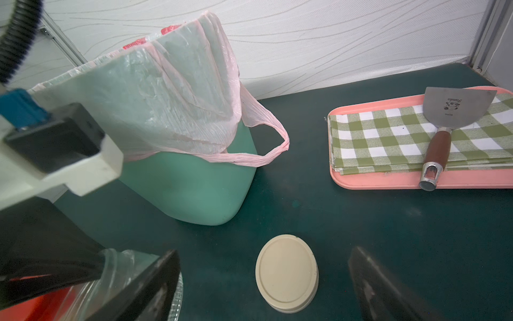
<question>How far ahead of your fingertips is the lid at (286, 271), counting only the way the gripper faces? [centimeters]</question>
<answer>8.2</answer>
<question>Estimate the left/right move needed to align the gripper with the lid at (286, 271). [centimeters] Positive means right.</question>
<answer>2.8</answer>
